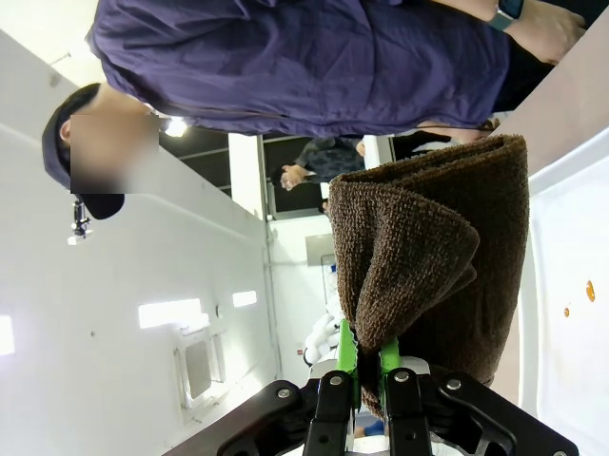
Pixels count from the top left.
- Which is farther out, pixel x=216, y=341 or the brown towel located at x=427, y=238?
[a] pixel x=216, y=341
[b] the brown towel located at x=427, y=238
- [a]
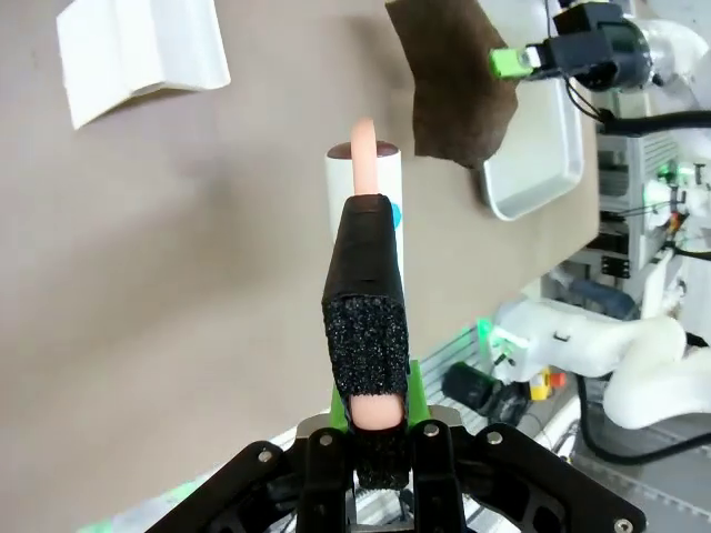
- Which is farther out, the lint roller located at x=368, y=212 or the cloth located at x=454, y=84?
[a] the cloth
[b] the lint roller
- [a]
